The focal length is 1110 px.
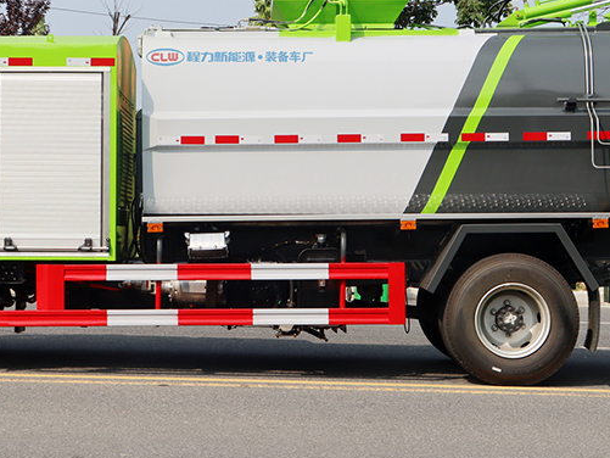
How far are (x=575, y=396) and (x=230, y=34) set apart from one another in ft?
12.4

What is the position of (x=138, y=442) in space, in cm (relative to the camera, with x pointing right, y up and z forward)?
(-98, -125, 653)

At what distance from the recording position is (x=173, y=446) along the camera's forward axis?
21.2 feet

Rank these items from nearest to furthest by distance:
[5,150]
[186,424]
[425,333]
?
[186,424] < [5,150] < [425,333]

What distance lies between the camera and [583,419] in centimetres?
754

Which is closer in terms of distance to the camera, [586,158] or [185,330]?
[586,158]

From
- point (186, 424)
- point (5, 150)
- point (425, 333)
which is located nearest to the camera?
point (186, 424)

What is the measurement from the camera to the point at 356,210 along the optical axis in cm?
870

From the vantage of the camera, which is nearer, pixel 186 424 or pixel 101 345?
pixel 186 424

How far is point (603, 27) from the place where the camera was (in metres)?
9.09

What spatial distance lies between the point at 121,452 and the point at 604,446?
286 cm

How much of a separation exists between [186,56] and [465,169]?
234 centimetres

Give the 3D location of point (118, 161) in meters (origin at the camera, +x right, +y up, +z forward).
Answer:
(-1.44, 0.52, 8.47)

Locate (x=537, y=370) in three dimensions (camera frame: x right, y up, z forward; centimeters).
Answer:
(178, -108, 867)

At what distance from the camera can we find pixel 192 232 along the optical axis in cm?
877

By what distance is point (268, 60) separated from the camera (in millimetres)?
8573

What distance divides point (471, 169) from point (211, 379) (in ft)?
8.48

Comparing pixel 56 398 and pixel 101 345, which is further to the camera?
pixel 101 345

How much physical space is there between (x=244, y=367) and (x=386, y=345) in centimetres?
218

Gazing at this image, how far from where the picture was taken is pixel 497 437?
22.7ft

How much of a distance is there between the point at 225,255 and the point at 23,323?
165cm

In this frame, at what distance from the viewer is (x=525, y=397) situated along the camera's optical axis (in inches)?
325

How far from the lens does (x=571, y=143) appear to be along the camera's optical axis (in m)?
8.68
